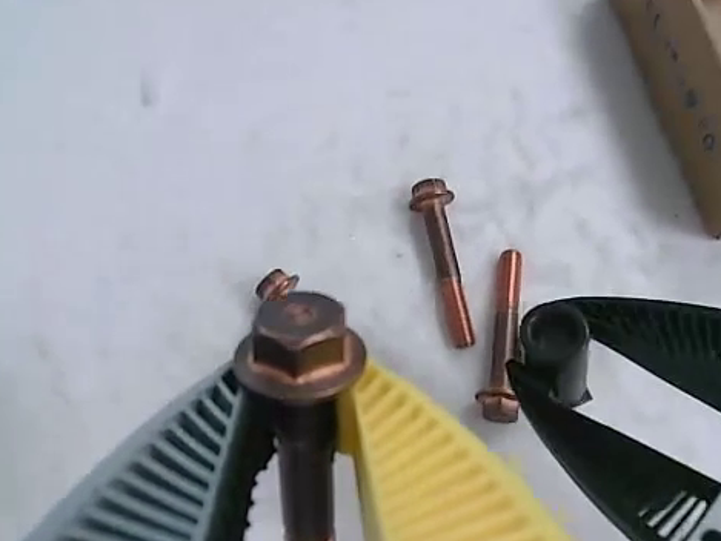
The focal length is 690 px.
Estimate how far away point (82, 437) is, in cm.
29.5
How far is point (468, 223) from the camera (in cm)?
33.3
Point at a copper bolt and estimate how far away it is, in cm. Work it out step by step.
Pixel: (431, 194)
Edges: (428, 178), (452, 343)
Size in the image = sqrt((452 - 428)**2 + (343 - 178)**2) = 167 px
Actual size ~ 7.9 cm
Depth = focal length * actual size / size in the image = 690 * 7.9 / 167 = 32.6 cm
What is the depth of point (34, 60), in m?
0.372
